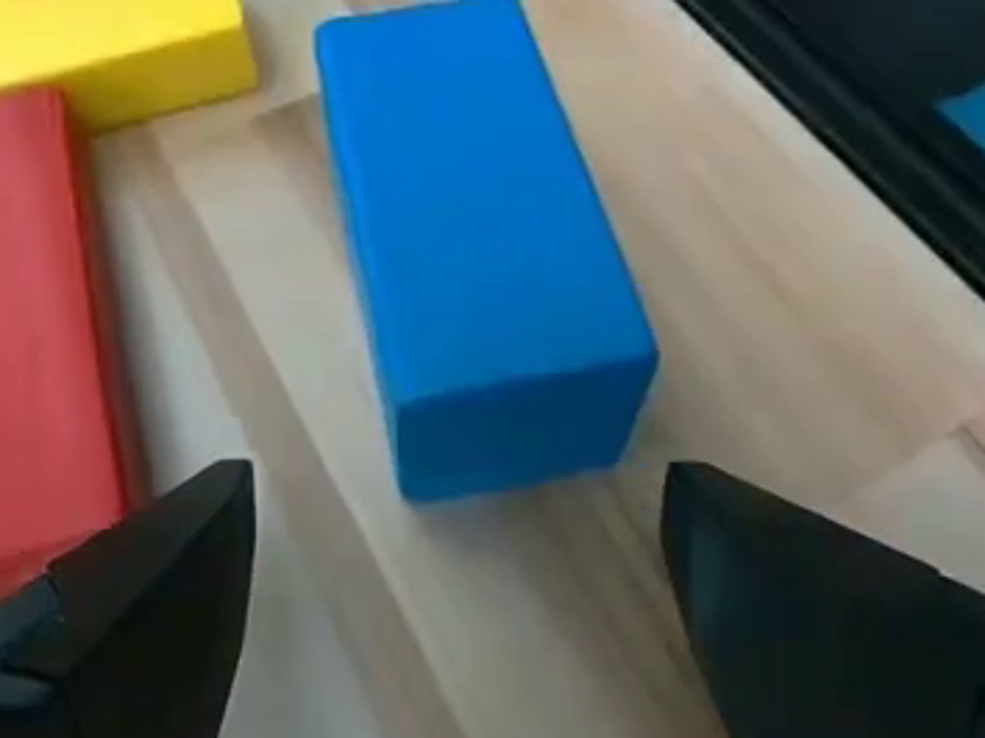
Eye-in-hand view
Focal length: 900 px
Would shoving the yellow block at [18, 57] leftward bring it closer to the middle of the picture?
no
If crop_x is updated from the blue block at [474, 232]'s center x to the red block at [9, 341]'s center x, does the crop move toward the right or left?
left
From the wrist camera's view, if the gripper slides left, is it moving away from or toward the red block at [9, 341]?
toward
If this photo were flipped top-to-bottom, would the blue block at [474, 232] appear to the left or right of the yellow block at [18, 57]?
right
